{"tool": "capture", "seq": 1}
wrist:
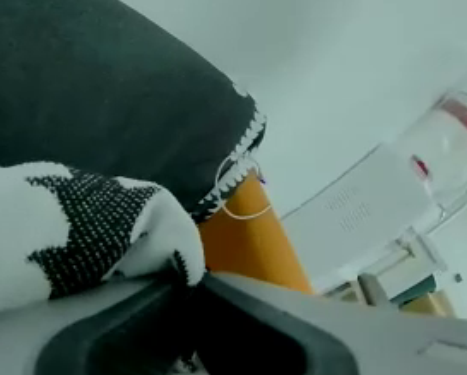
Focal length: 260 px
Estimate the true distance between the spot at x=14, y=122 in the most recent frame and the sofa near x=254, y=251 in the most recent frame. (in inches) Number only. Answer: 17
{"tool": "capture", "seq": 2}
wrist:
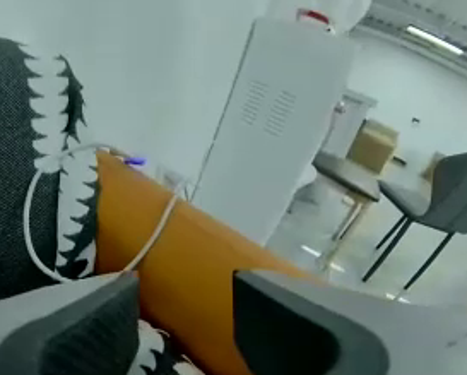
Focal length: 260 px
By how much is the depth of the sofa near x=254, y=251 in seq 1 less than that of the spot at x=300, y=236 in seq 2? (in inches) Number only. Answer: 42
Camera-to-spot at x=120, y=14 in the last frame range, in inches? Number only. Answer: 11
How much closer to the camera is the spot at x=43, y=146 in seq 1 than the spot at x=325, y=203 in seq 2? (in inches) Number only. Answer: 67
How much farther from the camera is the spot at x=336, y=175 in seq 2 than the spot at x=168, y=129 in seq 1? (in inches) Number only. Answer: 29
